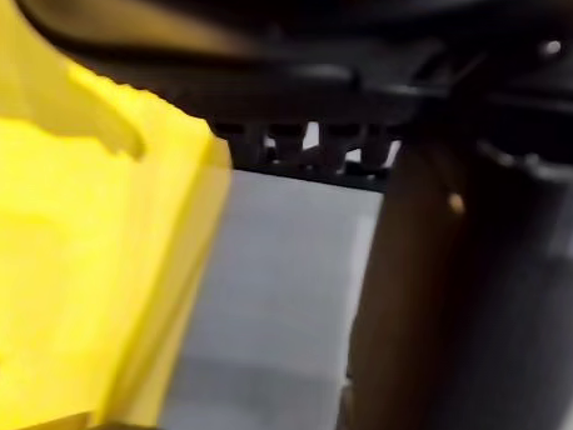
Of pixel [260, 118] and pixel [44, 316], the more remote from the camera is pixel [44, 316].
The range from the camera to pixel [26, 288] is 157 mm.
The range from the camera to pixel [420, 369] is 53 mm.
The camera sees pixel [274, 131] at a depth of 94 mm.
